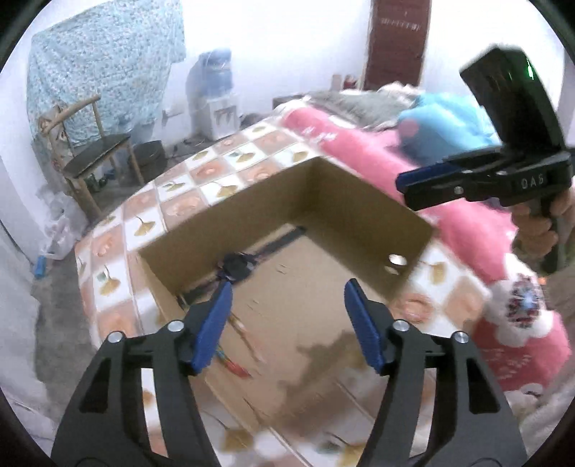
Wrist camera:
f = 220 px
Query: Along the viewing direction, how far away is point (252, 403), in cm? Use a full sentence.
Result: In this image, the depth of point (252, 403) is roughly 19.4 centimetres.
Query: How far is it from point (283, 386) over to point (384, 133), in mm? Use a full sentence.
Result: The actual distance between point (283, 386) and point (384, 133) is close to 737 millimetres.
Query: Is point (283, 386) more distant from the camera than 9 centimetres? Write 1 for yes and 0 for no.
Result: 1
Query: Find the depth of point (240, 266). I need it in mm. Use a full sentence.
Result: The camera sees point (240, 266) at a depth of 307 millimetres.
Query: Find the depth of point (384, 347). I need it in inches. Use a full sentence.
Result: The camera is separated from point (384, 347) by 2.7 inches.
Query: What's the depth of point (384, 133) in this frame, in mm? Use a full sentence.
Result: Point (384, 133) sits 639 millimetres from the camera.
